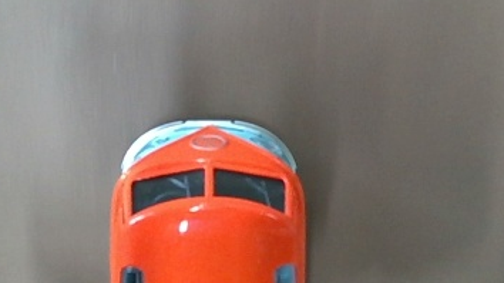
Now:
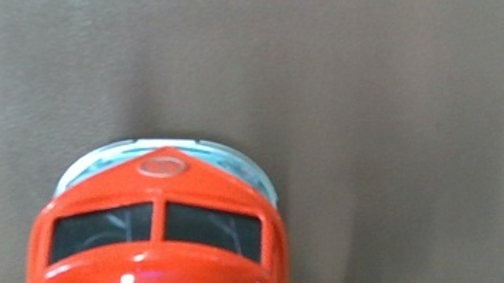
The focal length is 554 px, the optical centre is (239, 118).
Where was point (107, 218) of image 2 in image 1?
moved
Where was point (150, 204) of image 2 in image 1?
moved
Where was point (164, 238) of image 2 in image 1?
moved
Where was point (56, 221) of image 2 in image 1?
moved
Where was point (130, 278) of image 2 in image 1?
moved
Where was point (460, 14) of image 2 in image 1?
out of view
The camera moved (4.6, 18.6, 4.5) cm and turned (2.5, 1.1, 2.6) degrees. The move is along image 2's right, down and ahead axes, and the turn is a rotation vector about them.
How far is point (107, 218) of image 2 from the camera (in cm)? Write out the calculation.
In image 1: it moved, so can't triangulate
Depth ≈ 10.2 cm
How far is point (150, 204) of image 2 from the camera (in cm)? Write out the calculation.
In image 1: it moved, so can't triangulate
Depth ≈ 10.3 cm
